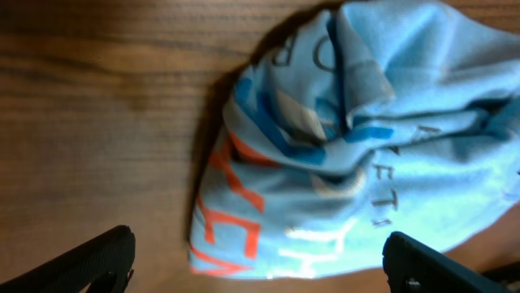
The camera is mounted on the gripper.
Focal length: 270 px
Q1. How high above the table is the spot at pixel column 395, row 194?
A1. about 47 mm

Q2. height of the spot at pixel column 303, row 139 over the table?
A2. about 33 mm

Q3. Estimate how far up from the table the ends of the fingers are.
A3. about 60 mm

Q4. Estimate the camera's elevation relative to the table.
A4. about 113 mm

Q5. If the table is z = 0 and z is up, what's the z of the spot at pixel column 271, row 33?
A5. about 0 mm

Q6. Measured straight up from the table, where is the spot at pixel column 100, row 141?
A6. about 0 mm

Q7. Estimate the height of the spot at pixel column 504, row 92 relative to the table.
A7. about 36 mm

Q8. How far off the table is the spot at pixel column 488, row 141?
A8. about 47 mm

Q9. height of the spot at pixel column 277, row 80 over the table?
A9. about 17 mm

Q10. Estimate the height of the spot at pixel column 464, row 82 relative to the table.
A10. about 32 mm

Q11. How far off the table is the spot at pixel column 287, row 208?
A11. about 42 mm

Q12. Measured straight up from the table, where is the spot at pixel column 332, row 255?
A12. about 50 mm

